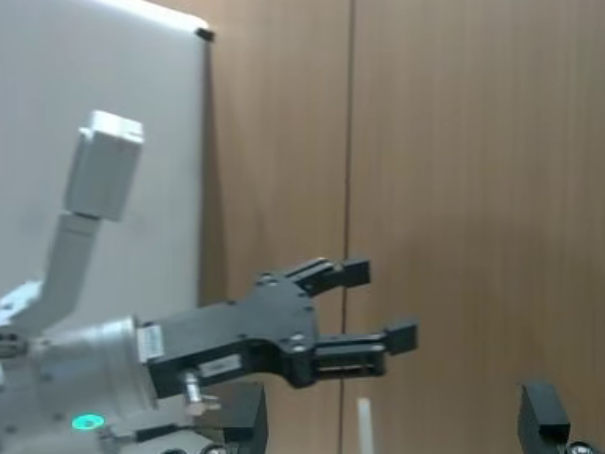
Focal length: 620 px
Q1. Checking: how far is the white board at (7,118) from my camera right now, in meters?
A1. Roughly 0.806 meters

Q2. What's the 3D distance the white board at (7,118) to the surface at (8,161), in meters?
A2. Roughly 0.052 meters

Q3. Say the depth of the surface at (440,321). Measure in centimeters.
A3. Roughly 63.4 centimeters

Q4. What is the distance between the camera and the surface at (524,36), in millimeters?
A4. Roughly 557 millimeters

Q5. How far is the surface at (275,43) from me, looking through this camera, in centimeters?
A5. Roughly 85.4 centimeters

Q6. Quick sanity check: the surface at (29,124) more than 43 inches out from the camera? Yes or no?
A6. No

